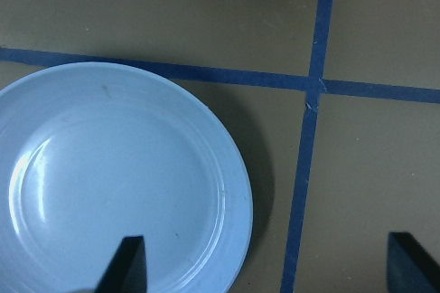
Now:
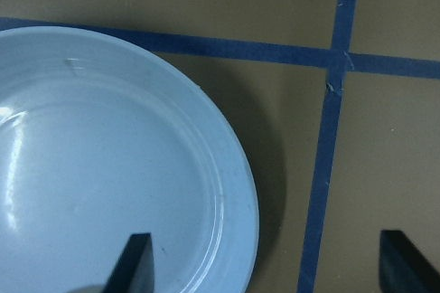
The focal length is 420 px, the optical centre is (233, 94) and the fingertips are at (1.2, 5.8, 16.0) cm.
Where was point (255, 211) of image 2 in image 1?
[250, 203]
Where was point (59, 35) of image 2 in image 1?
[99, 68]
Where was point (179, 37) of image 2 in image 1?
[191, 67]
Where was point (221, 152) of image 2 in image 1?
[223, 156]
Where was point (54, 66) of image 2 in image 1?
[94, 90]
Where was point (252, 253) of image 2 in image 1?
[247, 237]
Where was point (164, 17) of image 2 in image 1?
[180, 52]
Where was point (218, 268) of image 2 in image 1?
[220, 249]
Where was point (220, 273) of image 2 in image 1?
[222, 253]
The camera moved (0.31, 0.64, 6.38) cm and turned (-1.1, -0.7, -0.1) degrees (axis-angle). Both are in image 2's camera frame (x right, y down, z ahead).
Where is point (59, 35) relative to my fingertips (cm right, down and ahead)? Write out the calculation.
Same point in image 1: (99, 68)
Lens distortion: small
With the camera's turn undone = (99, 68) rotated by (1.1, 0.7, 0.1) degrees = (105, 60)
Parallax in x = 105 - 59 = 46 px
Pixels from centre = 105 - 233 = -128 px
Depth = (focal length * move right - pixels from centre * move ahead) / parallax = (420 * 0.31 - (-128) * 6.38) / 46 = (130.2 - (-816.64)) / 46 = 946.84 / 46 = 20.6 cm
Right of the camera = (x - centre x) * depth / focal length = (59 - 233) * 20.6 / 420 = -8.5 cm
Down from the camera = (y - centre y) * depth / focal length = (35 - 94) * 20.6 / 420 = -2.9 cm
Offset = (right, down, depth) - fingertips = (-8.5, -2.9, 20.6) - (1.2, 5.8, 16.0) = (-9.7, -8.7, 4.6) cm
Between the fingers? no
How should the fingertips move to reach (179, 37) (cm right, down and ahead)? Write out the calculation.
Same point in image 1: (191, 67)
Lens distortion: small
With the camera's turn undone = (191, 67) rotated by (1.1, 0.7, 0.1) degrees = (196, 59)
Parallax in y = 59 - 37 = 22 px
Pixels from centre = 59 - 94 = -35 px
Depth = (focal length * move down - pixels from centre * move ahead) / parallax = (420 * 0.64 - (-35) * 6.38) / 22 = (268.8 - (-223.3)) / 22 = 492.1 / 22 = 22.4 cm
Right of the camera = (x - centre x) * depth / focal length = (179 - 233) * 22.4 / 420 = -2.9 cm
Down from the camera = (y - centre y) * depth / focal length = (37 - 94) * 22.4 / 420 = -3.0 cm
Offset = (right, down, depth) - fingertips = (-2.9, -3.0, 22.4) - (1.2, 5.8, 16.0) = (-4.1, -8.8, 6.4) cm
Between the fingers? no
